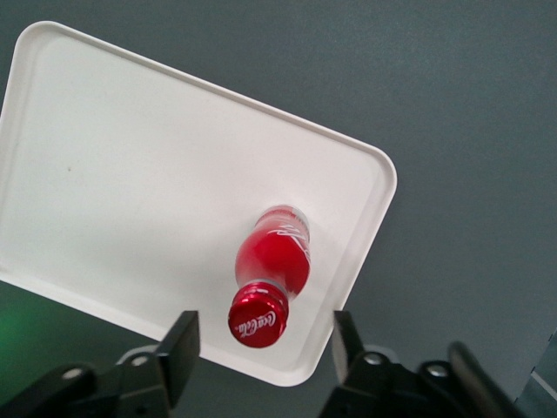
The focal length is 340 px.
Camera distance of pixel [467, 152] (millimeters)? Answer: 310
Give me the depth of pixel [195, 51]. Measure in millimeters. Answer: 305
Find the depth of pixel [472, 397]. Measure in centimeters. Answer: 8.4
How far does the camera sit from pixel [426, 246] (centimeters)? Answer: 32.7
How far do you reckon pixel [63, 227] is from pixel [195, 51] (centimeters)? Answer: 22.0
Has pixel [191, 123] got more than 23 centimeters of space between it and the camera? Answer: yes
